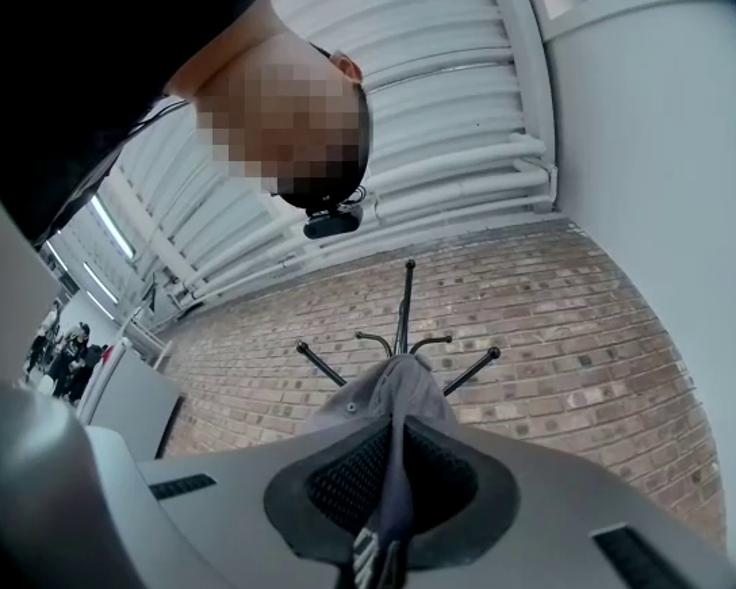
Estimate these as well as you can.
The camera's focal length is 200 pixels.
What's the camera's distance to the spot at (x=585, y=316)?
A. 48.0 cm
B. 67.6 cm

A

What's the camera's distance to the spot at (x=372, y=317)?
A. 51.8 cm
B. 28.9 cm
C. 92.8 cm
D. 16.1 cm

C

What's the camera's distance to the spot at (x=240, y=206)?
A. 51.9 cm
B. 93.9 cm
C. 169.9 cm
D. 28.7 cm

C

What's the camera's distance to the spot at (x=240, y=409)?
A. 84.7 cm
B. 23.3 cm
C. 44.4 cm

A

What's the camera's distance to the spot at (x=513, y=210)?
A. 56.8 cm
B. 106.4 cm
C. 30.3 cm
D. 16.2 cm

B

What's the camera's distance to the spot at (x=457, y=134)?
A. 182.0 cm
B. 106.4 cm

B

